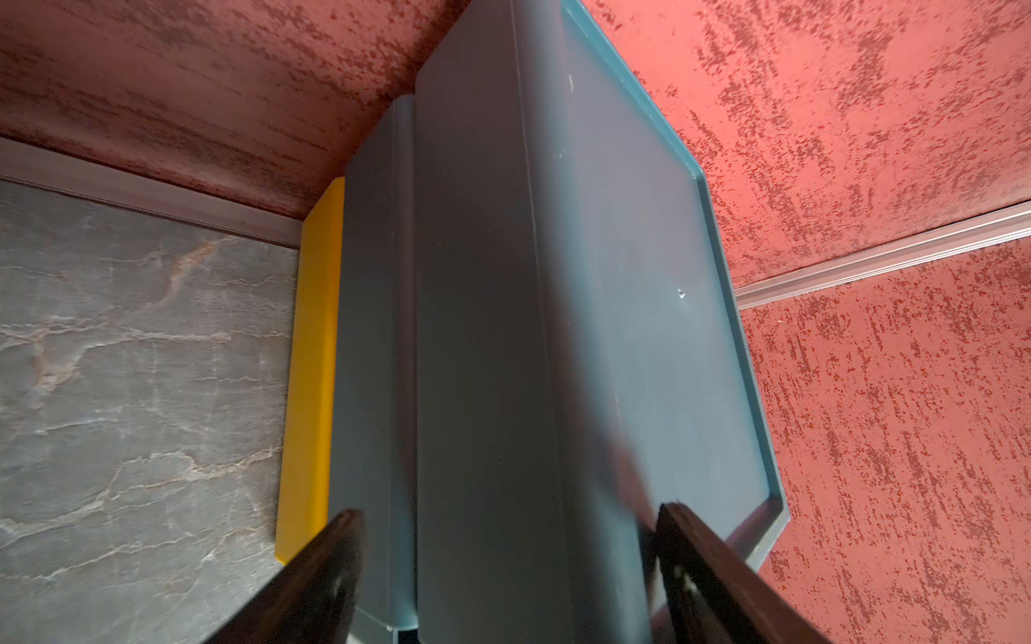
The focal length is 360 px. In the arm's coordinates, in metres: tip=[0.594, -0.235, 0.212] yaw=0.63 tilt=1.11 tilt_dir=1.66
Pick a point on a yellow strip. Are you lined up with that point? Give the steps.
Yellow strip: at (313, 354)
Spot straight below the gripper: (496, 522)
Gap right in the image ~ -0.015 m
Gap up in the image ~ 0.073 m
Image right, in the arm's axes = (cos(yaw), sin(yaw)) = (cos(0.63), sin(0.63)) = (0.808, 0.589)
Image up, in the arm's axes = (-sin(yaw), cos(yaw)) = (-0.589, 0.808)
Move = gap right * image right + gap up * image up = -0.015 * (0.808, 0.589) + 0.073 * (-0.589, 0.808) = (-0.055, 0.050) m
New position = tip + move = (0.594, -0.235) + (-0.055, 0.050) = (0.539, -0.185) m
Distance to move = sqrt((-0.055)**2 + 0.050**2) = 0.074 m
Lined up (within 0.02 m)? 0.074 >= 0.02, so no
